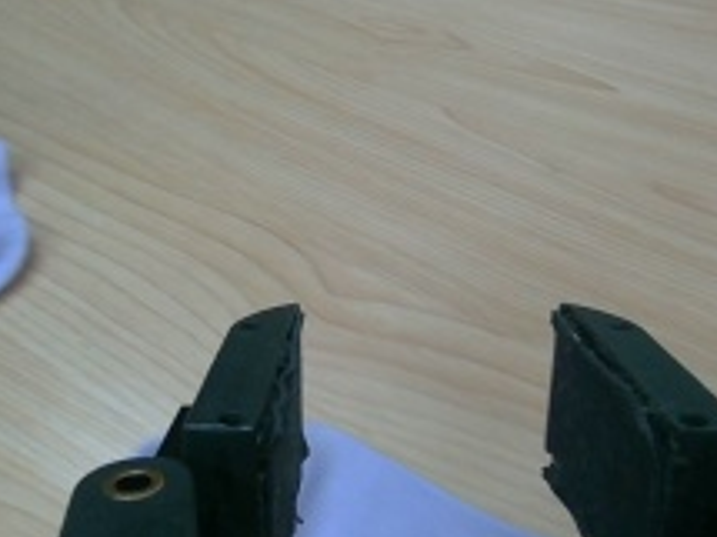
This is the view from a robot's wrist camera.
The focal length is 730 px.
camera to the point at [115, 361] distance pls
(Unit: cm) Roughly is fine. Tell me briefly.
The depth of the point at [115, 361] is 22 centimetres.
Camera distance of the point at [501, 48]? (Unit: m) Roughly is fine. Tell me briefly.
The distance from the camera to the point at [501, 48] is 0.33 metres.
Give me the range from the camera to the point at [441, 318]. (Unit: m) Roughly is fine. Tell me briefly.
Looking through the camera, the point at [441, 318] is about 0.23 metres away.
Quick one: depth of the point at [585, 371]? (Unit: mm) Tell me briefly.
The camera is separated from the point at [585, 371] by 89 millimetres.
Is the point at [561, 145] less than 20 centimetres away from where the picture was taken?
no
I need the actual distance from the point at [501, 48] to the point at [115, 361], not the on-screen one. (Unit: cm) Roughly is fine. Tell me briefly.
The distance separating the point at [501, 48] and the point at [115, 361] is roughly 22 centimetres.
